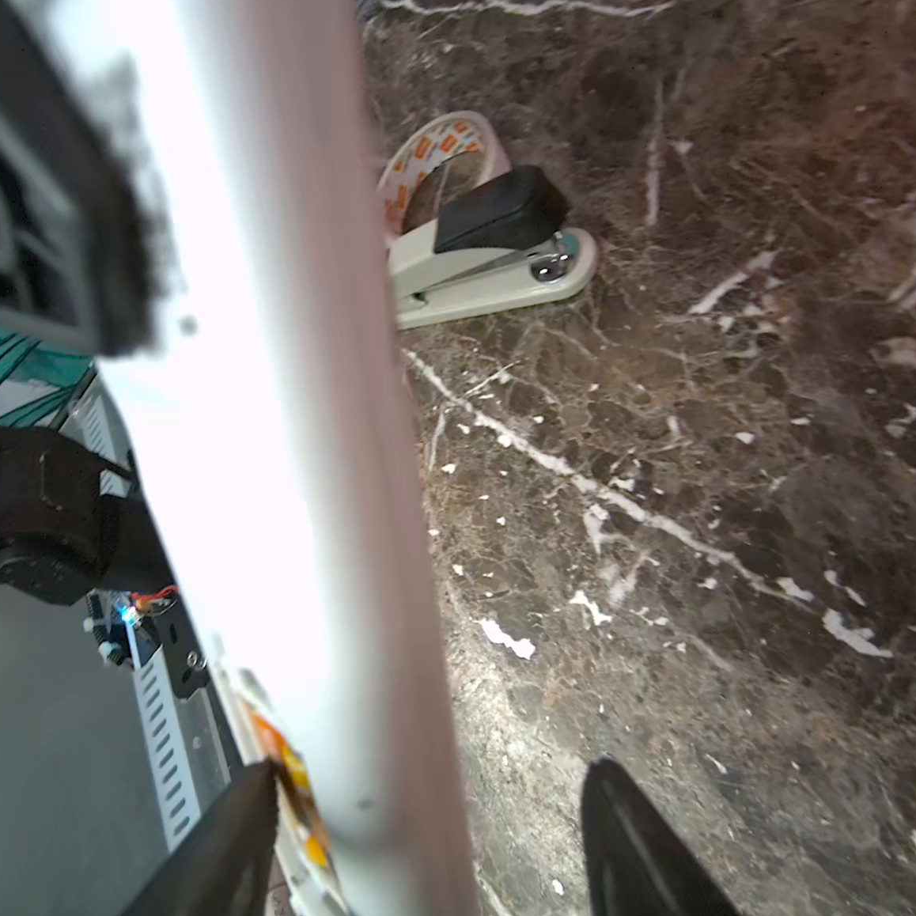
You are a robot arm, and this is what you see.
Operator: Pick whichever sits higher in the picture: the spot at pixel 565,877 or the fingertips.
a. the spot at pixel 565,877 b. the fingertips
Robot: b
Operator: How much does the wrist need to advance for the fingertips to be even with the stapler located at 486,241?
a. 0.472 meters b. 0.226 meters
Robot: b
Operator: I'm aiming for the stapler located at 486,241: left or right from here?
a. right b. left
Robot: a
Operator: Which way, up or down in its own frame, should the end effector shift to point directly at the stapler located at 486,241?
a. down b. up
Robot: b
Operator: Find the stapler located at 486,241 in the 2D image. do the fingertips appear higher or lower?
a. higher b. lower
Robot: b
